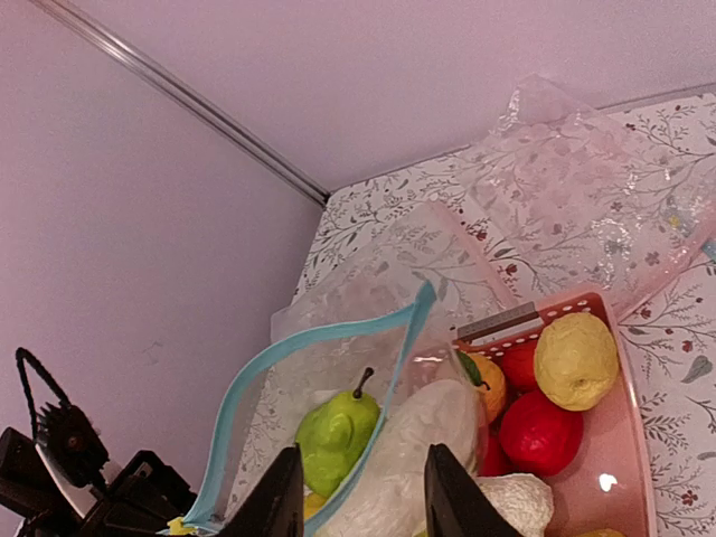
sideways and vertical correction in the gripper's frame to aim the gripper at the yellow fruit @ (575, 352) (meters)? 0.150 m to the right / 0.066 m down
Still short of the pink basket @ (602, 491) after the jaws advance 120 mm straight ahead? no
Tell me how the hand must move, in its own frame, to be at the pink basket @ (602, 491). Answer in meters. 0.214 m to the right / 0.200 m down / 0.078 m forward
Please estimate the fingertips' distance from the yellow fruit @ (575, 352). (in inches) roughly 8.0 in
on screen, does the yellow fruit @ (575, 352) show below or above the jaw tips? above
